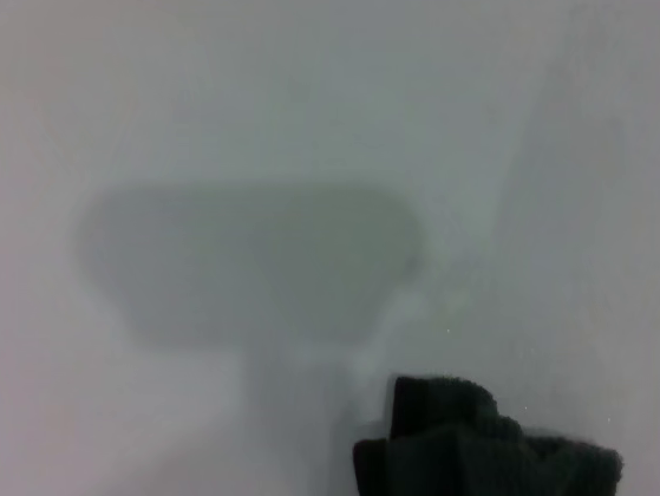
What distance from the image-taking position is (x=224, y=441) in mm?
217

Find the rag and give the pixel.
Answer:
(482, 458)

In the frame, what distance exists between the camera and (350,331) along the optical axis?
0.224 meters

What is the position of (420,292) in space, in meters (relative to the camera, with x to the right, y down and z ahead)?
(0.029, 0.014, 0.226)

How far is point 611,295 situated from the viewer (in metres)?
0.227

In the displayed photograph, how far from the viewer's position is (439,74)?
0.240 m

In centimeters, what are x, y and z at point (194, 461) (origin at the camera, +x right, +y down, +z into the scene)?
(-4.0, 6.4, 21.6)

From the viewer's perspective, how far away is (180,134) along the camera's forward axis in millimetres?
235

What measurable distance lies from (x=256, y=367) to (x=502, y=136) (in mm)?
109

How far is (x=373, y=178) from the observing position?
233 mm

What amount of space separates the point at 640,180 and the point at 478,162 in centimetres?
5.2

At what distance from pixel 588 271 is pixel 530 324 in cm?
2.5

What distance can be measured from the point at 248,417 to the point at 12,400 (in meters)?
0.071

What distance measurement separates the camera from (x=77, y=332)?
223 mm

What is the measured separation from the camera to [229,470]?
216mm
